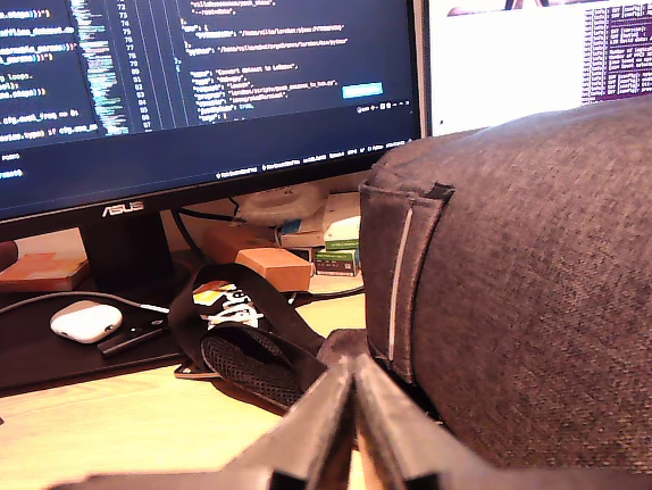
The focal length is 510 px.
What's the depth to the earbud case at 83,318? Reply in plain English.
Somewhere near 50.7 cm.
For the log: distance between the surface at 149,324 and the earbud case at 83,318? Reply in plain English.
Around 6.7 cm.
what is distance of the surface at 244,27 to the camera
Reply in plain English.
The camera is 45.4 cm from the surface at 244,27.
Which of the surface at 431,23 and the surface at 187,430 is at the greater distance from the camera? Reply in plain English.
That would be the surface at 431,23.
